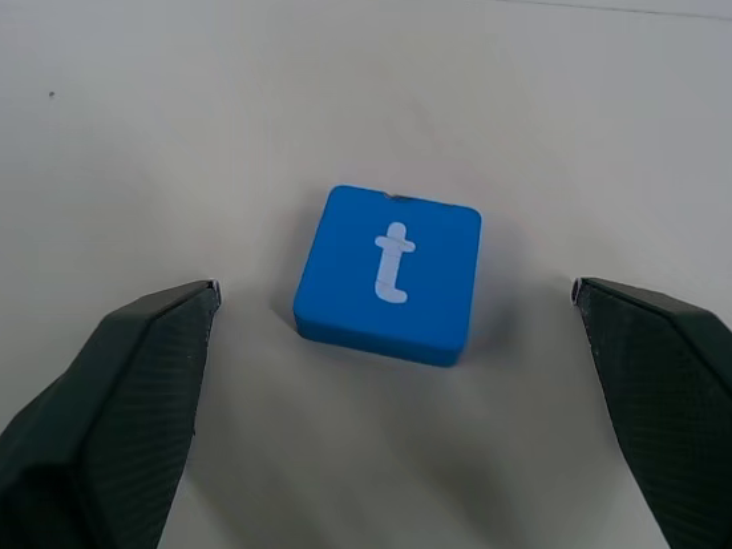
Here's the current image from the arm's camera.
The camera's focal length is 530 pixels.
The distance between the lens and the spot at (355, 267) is 10 cm.
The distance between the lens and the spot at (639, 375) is 8 cm.
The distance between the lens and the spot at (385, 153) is 13 cm.
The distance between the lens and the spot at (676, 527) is 7 cm.
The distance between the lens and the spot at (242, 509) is 9 cm.
